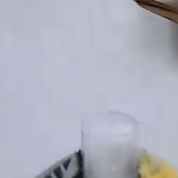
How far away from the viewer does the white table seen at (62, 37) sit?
~41.2 centimeters
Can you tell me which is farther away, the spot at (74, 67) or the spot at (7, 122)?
The spot at (7, 122)
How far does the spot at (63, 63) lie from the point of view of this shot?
~41.3 centimeters
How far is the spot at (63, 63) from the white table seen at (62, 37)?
~2.7 centimeters
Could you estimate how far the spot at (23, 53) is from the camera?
~45.4 centimeters
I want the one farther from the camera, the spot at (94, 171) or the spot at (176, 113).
The spot at (176, 113)
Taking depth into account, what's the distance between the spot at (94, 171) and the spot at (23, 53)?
~34.7 centimeters
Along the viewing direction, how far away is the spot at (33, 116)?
~44.5 centimeters
